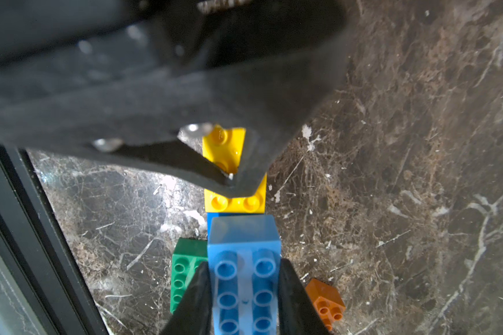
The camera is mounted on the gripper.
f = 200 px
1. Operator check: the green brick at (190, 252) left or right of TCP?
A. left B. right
A
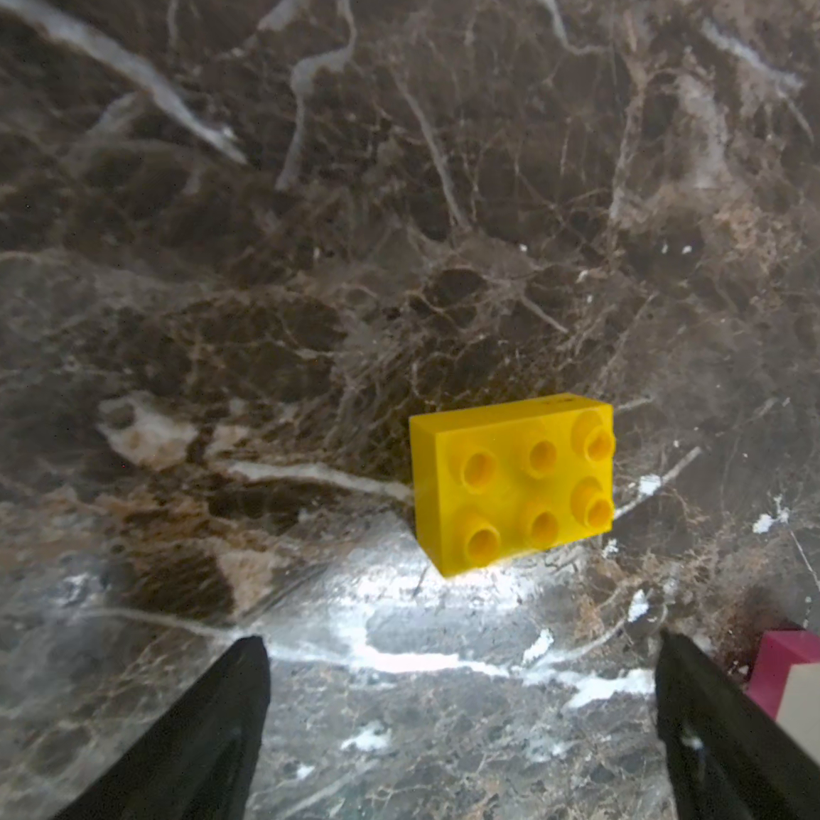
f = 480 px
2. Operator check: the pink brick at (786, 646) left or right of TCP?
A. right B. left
A
